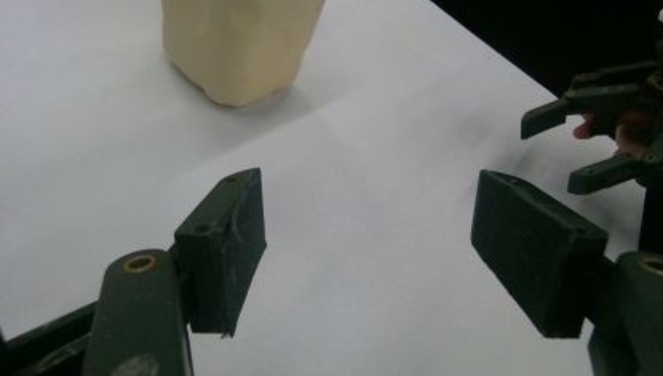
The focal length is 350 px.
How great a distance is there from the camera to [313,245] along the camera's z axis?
8.33 inches

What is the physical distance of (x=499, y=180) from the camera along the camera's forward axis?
0.309 ft

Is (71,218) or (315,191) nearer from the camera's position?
(71,218)

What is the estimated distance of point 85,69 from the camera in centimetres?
22.6

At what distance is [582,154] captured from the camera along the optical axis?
0.402m

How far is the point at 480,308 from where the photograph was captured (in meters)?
0.229

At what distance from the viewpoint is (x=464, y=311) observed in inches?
8.80

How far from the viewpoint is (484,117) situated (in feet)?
1.225

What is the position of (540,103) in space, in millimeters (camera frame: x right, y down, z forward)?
(271, -109, 444)

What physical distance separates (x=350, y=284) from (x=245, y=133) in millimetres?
124

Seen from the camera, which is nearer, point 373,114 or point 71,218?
point 71,218

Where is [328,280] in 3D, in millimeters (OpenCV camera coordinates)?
(-2, 54, 202)

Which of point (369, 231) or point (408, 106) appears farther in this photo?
point (408, 106)

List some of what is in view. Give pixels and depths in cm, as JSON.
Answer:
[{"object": "cup", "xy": [238, 45], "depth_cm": 20.2}]

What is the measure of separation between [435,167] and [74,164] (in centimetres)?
25.4

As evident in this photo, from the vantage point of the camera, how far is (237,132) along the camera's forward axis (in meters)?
0.241

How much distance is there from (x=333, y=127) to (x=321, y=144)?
0.024 metres

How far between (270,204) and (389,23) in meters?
0.315
